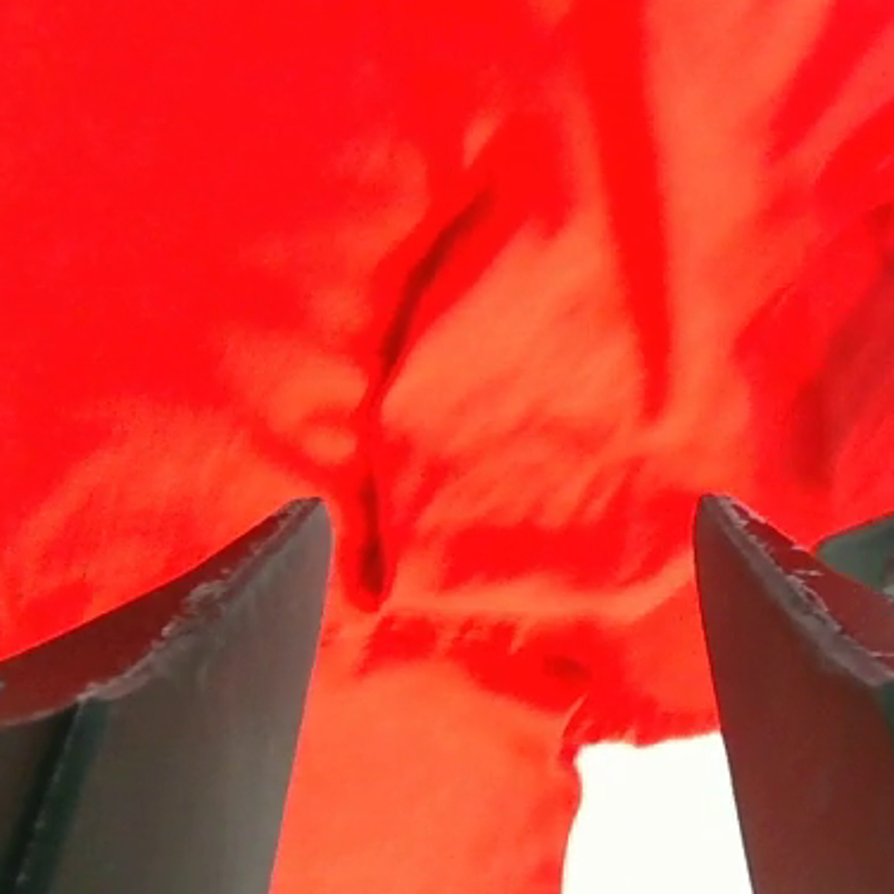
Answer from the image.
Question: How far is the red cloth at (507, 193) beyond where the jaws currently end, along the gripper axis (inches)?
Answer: That'd be 4.4 in.

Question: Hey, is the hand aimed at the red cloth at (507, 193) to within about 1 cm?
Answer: Nope.

